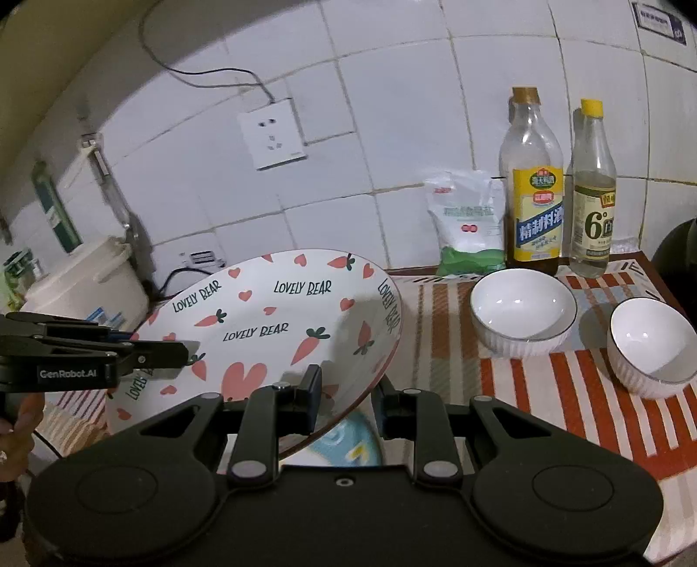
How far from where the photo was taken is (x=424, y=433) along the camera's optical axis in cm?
7.1

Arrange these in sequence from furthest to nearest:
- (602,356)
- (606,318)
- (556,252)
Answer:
1. (556,252)
2. (606,318)
3. (602,356)

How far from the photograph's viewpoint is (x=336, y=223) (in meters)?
0.449

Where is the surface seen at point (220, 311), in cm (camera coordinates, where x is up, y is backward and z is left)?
(-0.7, -23.4, 9.4)

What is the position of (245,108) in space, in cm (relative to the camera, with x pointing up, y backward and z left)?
(25.2, -35.6, 12.8)

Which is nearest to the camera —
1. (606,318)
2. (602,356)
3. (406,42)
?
(602,356)

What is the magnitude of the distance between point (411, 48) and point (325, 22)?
0.337ft

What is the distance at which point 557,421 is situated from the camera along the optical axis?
0.189 meters

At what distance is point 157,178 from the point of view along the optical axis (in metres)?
0.456

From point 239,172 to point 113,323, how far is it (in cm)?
40.5

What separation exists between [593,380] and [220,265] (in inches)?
22.29

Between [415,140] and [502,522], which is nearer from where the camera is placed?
[502,522]

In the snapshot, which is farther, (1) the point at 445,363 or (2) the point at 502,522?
(1) the point at 445,363

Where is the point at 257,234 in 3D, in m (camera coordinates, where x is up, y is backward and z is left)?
(0.105, -0.492, 0.136)

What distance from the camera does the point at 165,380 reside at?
0.187 metres

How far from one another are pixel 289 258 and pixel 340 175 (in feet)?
0.693

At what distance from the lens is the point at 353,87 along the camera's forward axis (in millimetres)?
318

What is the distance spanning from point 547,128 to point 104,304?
2.476 ft

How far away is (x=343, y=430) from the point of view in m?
0.236

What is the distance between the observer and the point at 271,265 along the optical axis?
0.242m

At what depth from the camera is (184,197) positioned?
18.63 inches

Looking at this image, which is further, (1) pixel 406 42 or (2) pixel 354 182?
(2) pixel 354 182

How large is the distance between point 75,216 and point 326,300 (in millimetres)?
748
